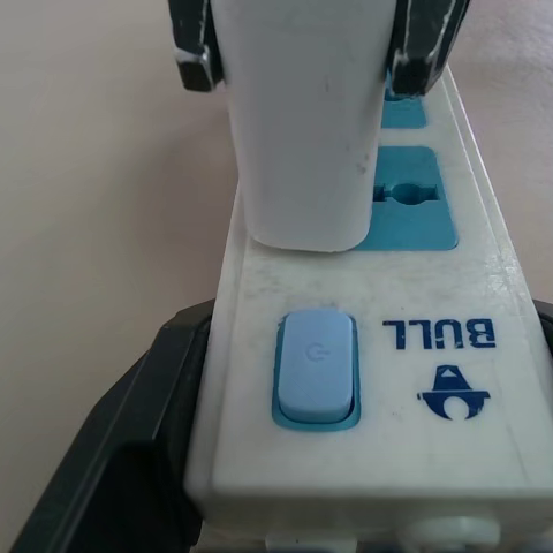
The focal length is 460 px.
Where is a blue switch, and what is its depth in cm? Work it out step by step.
Location: (316, 366)
Edge pixels: (316, 309), (316, 423)
Apparent size = 423 - 309 = 114 px
Actual size ≈ 1.9 cm
Depth = focal length * actual size / apparent size = 460 * 1.9 / 114 = 7.7 cm
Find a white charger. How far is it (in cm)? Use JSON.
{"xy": [300, 127], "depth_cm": 6.9}
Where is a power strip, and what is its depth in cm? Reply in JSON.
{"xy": [456, 381], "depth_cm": 7.1}
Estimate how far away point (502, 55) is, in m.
0.209
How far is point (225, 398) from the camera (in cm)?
7.0
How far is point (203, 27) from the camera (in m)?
0.058
